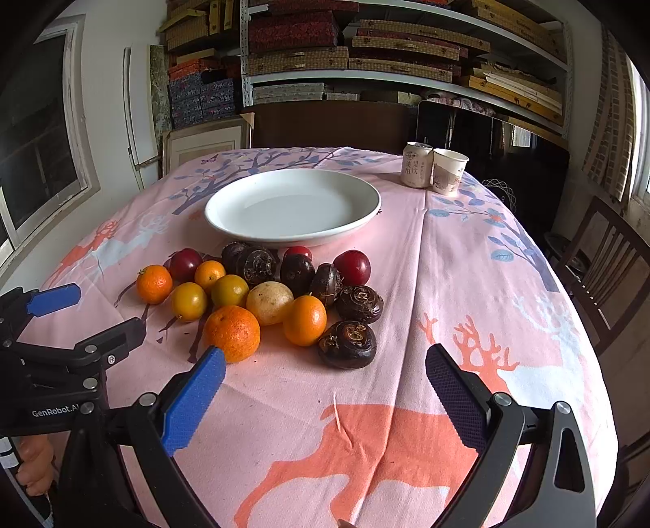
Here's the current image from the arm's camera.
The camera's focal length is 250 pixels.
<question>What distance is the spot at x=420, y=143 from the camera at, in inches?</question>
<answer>That's 17.6 inches.</answer>
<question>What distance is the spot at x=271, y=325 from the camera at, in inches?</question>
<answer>That's 8.4 inches.</answer>
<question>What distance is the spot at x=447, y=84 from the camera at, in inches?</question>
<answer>That's 34.3 inches.</answer>
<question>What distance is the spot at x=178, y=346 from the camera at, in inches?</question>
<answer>That's 7.6 inches.</answer>
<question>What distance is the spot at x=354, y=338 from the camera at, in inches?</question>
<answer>That's 7.2 inches.</answer>
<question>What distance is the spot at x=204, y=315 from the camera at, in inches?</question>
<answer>That's 8.8 inches.</answer>
